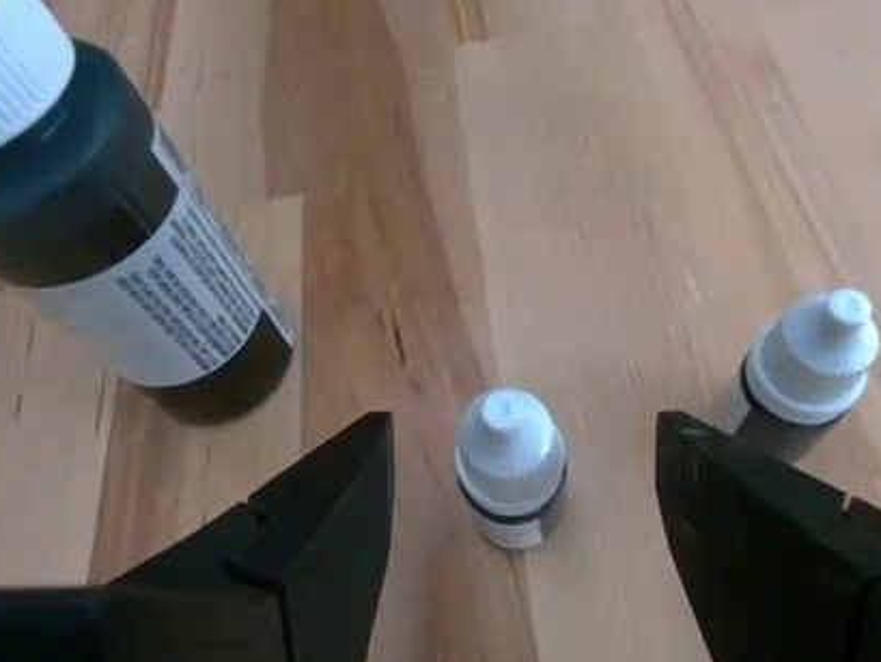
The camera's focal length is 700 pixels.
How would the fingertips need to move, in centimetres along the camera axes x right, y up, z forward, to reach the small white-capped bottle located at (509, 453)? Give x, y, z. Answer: [-0.4, 0.0, -1.1]
